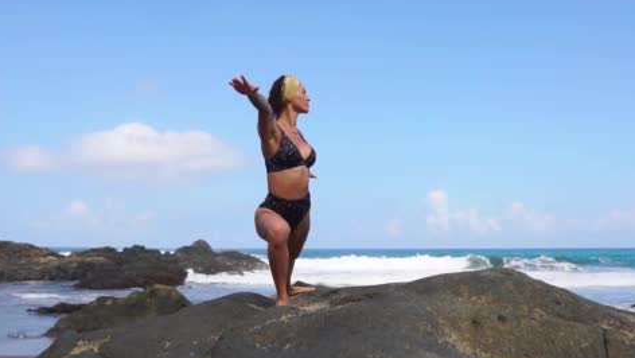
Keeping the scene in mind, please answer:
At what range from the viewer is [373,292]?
5074 mm

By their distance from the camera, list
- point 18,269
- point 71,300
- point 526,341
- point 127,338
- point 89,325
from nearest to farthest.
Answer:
point 526,341
point 127,338
point 89,325
point 71,300
point 18,269

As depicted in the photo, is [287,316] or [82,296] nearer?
[287,316]

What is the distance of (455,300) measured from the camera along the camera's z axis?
15.1 feet

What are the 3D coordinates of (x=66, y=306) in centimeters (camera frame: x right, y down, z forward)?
(-487, 247, 1622)

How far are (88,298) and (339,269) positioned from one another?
3277 centimetres

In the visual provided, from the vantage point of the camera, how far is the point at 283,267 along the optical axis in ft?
18.0

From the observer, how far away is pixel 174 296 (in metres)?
10.9

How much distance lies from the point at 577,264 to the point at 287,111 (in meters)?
49.0

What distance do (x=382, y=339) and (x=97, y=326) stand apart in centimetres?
811

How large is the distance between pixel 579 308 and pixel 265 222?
2.03 metres

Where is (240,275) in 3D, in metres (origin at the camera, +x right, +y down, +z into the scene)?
(-3.31, 4.12, 35.74)

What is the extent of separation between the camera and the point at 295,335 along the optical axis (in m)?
4.30

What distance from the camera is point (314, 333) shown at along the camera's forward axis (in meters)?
4.28

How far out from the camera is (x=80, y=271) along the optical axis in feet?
99.6

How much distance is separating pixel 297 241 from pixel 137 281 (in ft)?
64.7

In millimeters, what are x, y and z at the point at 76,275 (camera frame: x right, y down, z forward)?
(-8696, 3463, 30071)

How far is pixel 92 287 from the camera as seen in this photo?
80.4ft

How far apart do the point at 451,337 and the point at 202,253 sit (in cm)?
3644

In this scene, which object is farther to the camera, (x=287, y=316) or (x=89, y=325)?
(x=89, y=325)

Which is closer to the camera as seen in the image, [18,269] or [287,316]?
[287,316]

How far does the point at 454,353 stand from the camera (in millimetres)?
4067

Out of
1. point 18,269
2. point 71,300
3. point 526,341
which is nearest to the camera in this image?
point 526,341
